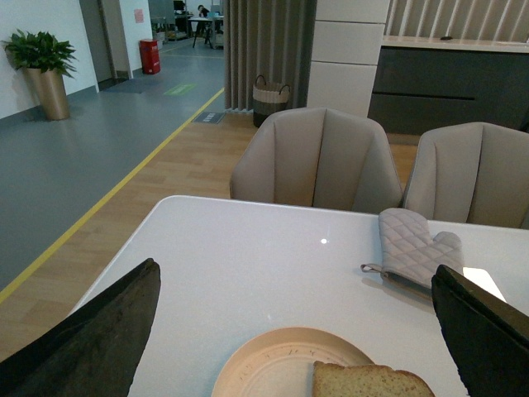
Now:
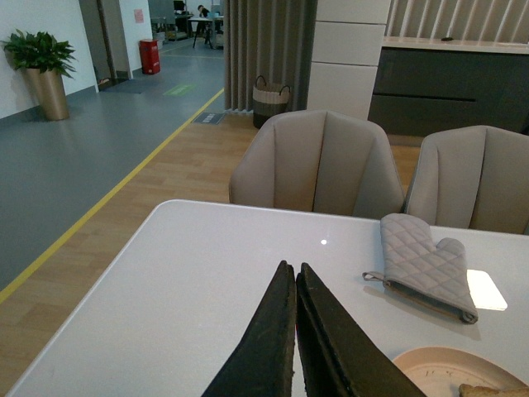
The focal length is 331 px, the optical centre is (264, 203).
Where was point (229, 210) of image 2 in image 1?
[230, 205]
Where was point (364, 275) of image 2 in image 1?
[363, 266]
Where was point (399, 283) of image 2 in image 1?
[396, 274]
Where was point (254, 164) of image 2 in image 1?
[255, 160]
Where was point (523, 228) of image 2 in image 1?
[520, 222]
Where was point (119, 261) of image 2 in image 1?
[123, 254]
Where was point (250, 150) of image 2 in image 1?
[251, 146]
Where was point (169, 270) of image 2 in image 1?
[172, 262]
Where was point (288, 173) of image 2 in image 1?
[288, 169]
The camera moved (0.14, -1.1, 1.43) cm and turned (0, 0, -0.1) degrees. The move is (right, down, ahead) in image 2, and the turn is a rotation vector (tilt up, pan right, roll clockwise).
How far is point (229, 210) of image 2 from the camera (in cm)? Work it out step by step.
Same point in image 1: (230, 205)
Lens distortion: small
With the camera's turn undone = (230, 205) rotated by (0, 0, 0.1) degrees = (230, 205)
Parallax in y = 205 − 210 = -5 px, too small to triangulate
Depth by eye ≈ 80.4 cm
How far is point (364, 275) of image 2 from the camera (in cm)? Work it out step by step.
Same point in image 1: (363, 266)
Lens distortion: small
With the camera's turn undone = (363, 266) rotated by (0, 0, 0.1) degrees = (363, 266)
Parallax in y = 266 − 275 = -9 px, too small to triangulate
Depth by eye ≈ 57.5 cm
